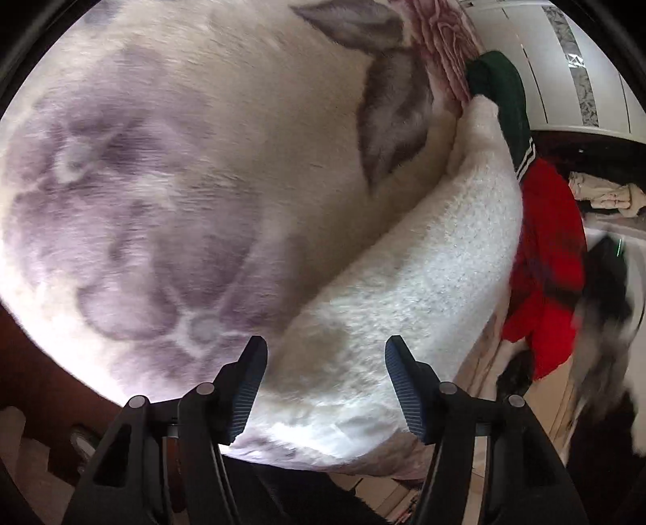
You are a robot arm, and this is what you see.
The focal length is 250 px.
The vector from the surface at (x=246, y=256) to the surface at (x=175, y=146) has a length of 71 mm.
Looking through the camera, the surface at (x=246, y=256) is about 131 mm away.
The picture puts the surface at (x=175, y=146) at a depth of 93 mm.
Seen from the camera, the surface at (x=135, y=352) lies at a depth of 106 mm.
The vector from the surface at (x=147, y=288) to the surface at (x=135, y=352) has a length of 40 mm.
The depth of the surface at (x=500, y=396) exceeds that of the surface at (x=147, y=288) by 553 mm.
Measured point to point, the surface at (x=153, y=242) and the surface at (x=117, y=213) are 24 mm apart.
